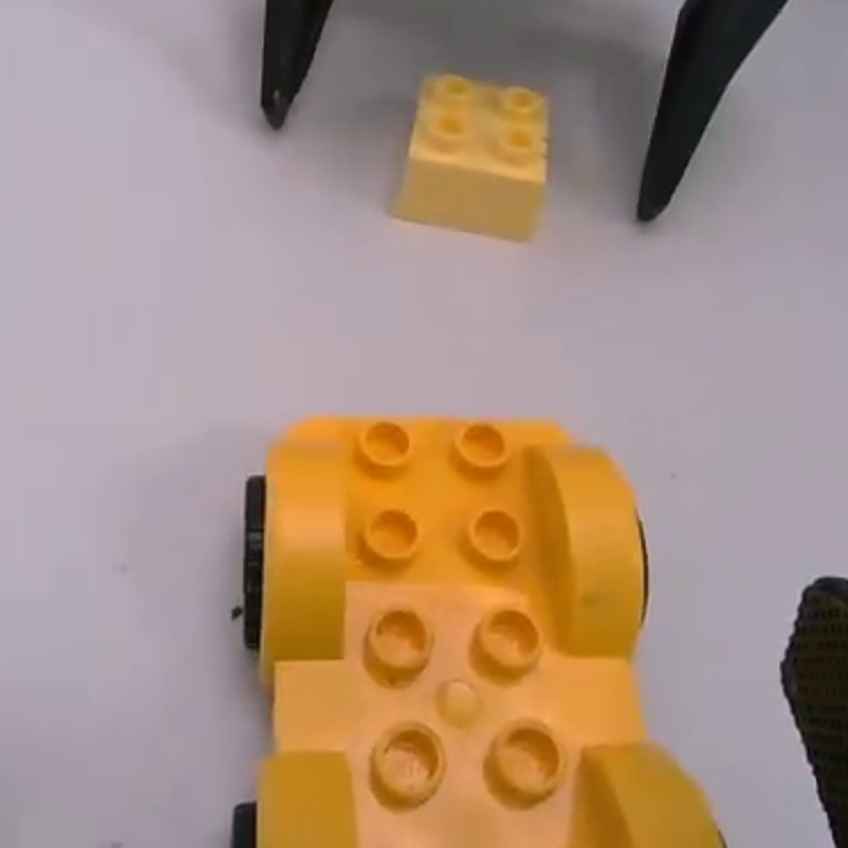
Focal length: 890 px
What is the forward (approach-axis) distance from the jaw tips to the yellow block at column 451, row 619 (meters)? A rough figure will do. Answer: 0.03 m
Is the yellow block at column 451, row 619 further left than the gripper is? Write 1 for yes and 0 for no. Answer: 0
